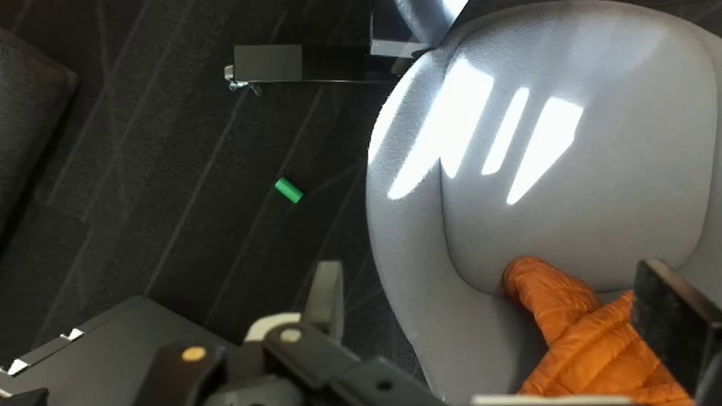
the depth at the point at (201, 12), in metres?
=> Looks like 1.199 metres.
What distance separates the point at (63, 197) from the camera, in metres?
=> That's 1.210 metres.
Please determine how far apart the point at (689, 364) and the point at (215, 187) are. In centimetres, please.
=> Estimated: 116.4 centimetres.
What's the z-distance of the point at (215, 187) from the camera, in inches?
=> The depth is 47.9 inches.
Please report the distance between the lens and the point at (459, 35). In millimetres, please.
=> Approximately 846 millimetres.
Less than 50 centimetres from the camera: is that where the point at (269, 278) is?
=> No.
